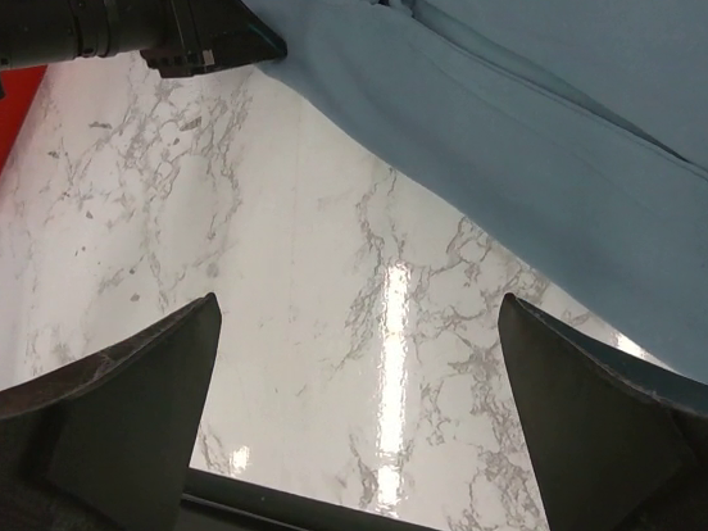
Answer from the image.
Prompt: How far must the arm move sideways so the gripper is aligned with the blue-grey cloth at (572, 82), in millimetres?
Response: right by 140 millimetres

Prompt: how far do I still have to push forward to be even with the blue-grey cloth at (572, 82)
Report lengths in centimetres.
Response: approx. 20.6 centimetres

